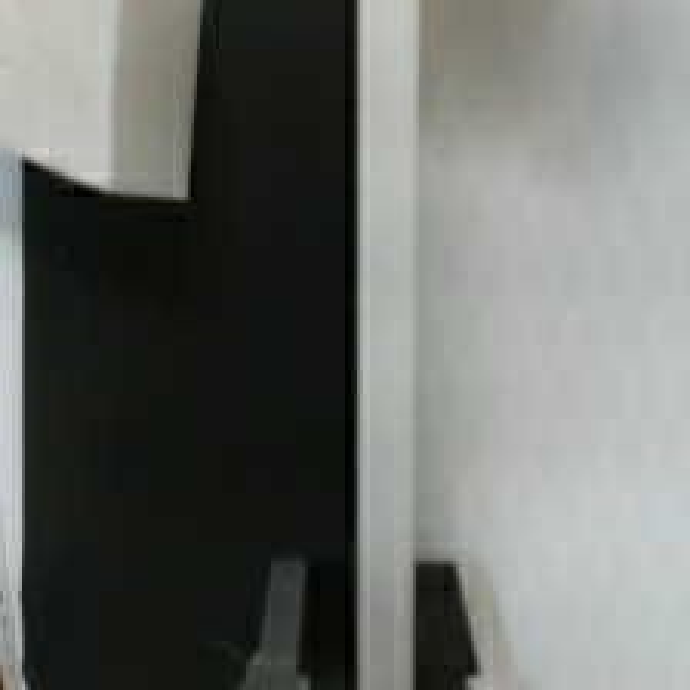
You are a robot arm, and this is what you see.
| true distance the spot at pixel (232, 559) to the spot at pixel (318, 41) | 0.085m |
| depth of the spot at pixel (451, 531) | 0.122m |
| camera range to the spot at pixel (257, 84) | 0.129m |
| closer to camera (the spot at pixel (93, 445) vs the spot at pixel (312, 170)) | the spot at pixel (312, 170) |
